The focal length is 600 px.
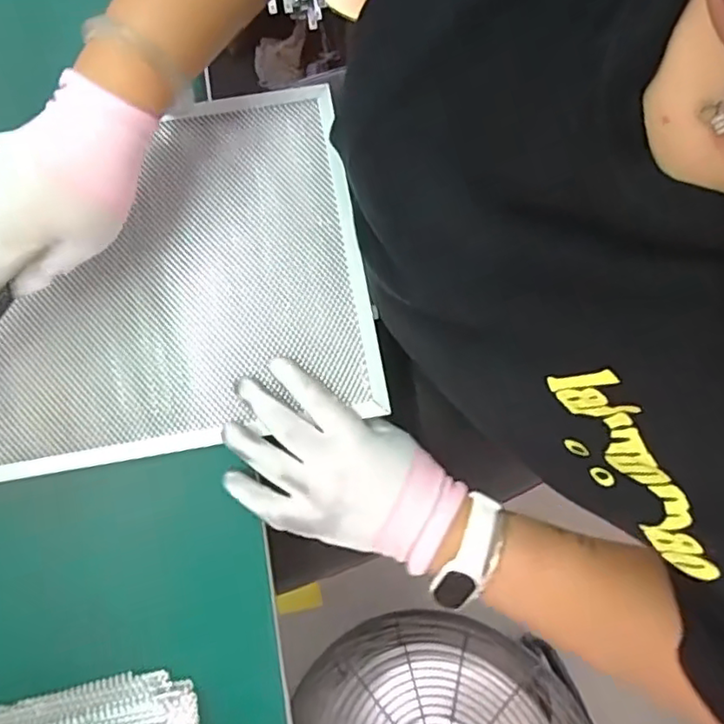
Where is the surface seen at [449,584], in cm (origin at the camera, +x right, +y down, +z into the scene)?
(5.4, 14.1, 42.9)

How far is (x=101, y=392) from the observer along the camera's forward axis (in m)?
0.42

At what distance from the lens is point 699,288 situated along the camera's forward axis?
0.23 meters

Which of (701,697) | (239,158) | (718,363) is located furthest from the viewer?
(239,158)

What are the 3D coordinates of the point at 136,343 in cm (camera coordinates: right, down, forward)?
(-16.6, -1.7, 42.1)

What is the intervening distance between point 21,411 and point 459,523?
0.31 m

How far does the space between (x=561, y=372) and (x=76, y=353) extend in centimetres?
32.6

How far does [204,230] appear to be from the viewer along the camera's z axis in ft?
1.43

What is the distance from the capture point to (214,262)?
0.44m

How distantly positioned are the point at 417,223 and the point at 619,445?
13.5cm

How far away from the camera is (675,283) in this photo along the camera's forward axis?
0.23m

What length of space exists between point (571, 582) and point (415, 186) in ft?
0.87

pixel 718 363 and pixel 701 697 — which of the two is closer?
pixel 718 363

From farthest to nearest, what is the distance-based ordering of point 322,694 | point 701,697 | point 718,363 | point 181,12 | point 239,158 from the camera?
point 322,694 > point 239,158 > point 701,697 > point 181,12 > point 718,363

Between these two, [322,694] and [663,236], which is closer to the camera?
[663,236]

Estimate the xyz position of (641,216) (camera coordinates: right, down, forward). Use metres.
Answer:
(0.105, -0.058, 0.233)

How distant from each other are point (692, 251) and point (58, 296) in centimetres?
38.2

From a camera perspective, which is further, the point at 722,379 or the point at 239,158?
the point at 239,158

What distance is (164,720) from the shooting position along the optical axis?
0.38 m

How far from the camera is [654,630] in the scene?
1.260ft

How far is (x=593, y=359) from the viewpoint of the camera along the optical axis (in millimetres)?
256

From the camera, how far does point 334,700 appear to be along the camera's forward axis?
0.94m

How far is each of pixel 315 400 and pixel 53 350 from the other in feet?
0.63
